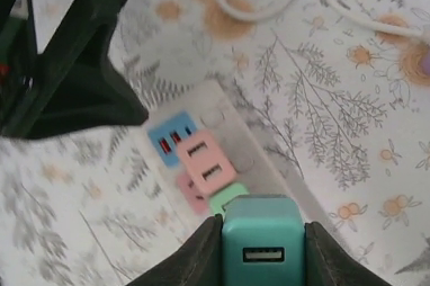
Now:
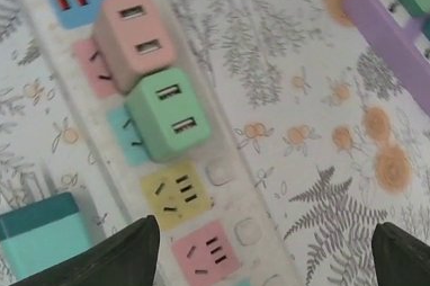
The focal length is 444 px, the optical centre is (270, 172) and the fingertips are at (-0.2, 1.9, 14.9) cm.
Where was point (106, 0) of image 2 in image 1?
[180, 145]
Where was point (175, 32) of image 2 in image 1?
[251, 145]
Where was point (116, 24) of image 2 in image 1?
[187, 161]
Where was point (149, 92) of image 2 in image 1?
[216, 208]
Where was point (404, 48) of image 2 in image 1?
out of view
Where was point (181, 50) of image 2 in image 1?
[258, 159]
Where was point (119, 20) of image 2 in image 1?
[189, 158]
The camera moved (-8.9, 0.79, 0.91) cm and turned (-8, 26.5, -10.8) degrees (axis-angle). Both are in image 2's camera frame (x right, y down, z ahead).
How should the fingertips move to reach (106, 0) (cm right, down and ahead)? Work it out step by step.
In image 1: (180, 145)
Lens distortion: small
With the camera's turn undone = (180, 145) rotated by (8, -26.5, 10.8) degrees = (-65, 23)
Shift in x = -65 - 106 = -171 px
Pixels from centre = -65 - 270 = -335 px
Depth = (focal length × move right - pixels from centre × move ahead) / shift = (444 × (-8.9) - (-335) × 0.91) / (-171) = (-3951.6 - (-304.85)) / (-171) = -3646.75 / (-171) = 21.3 cm
Right of the camera = (x - centre x) × depth / focal length = (106 - 270) × 21.3 / 444 = -7.9 cm
Down from the camera = (y - centre y) × depth / focal length = (0 - 172) × 21.3 / 444 = -8.3 cm
From the fingertips = (right, down, depth) - fingertips = (-7.9, -8.3, 21.3) - (-0.2, 1.9, 14.9) = (-7.7, -10.2, 6.4) cm
Is that point where the fingertips would close? no
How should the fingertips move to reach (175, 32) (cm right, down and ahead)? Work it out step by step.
In image 1: (251, 145)
Lens distortion: small
With the camera's turn undone = (251, 145) rotated by (8, -26.5, 10.8) degrees = (36, 47)
Shift in x = 36 - 175 = -139 px
Pixels from centre = 36 - 270 = -234 px
Depth = (focal length × move right - pixels from centre × move ahead) / shift = (444 × (-8.9) - (-234) × 0.91) / (-139) = (-3951.6 - (-212.94)) / (-139) = -3738.66 / (-139) = 26.9 cm
Right of the camera = (x - centre x) × depth / focal length = (175 - 270) × 26.9 / 444 = -5.8 cm
Down from the camera = (y - centre y) × depth / focal length = (32 - 172) × 26.9 / 444 = -8.5 cm
From the fingertips = (right, down, depth) - fingertips = (-5.8, -8.5, 26.9) - (-0.2, 1.9, 14.9) = (-5.6, -10.4, 12.0) cm
Is that point where the fingertips would close? no
